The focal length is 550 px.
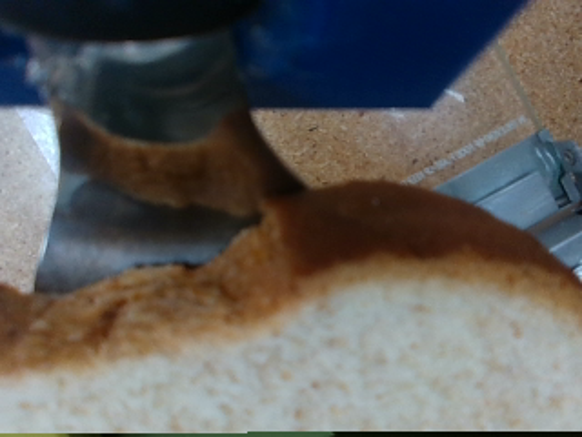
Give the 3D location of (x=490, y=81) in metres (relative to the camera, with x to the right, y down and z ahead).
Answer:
(0.076, -0.054, 0.223)

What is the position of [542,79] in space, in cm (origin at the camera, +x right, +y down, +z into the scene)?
(9.9, -5.6, 22.9)

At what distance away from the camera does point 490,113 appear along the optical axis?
225mm

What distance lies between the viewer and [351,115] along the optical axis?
0.218 meters

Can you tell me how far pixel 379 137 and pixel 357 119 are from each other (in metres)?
0.011

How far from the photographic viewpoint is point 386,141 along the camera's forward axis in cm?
22.1

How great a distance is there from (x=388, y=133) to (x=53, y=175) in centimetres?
12.8

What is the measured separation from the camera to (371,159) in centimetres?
22.2

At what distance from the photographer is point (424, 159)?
22.4 cm

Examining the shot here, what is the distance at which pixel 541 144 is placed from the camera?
0.533 ft

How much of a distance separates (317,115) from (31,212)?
11.4cm

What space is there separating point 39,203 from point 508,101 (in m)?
0.187

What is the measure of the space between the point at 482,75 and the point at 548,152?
0.229ft

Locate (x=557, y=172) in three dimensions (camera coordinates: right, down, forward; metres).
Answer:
(0.074, -0.013, 0.162)

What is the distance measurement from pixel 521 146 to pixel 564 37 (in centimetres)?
9.4

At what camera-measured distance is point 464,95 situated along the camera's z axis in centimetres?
22.2

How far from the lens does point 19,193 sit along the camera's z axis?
20.8cm

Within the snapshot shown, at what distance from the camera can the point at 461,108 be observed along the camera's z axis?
0.223m
